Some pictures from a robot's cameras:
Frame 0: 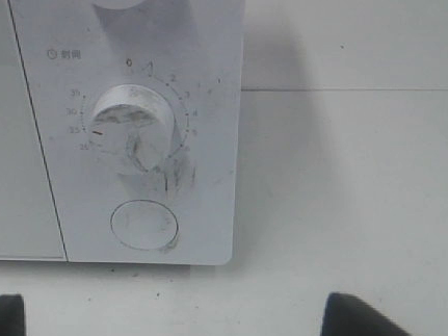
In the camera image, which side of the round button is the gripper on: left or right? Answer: right
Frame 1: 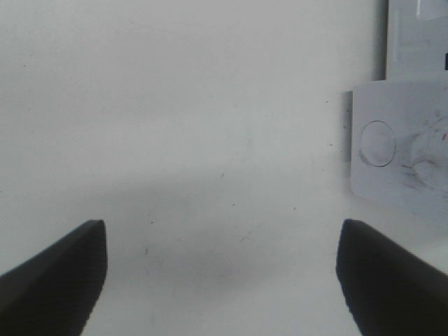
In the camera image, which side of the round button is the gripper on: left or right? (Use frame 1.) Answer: left
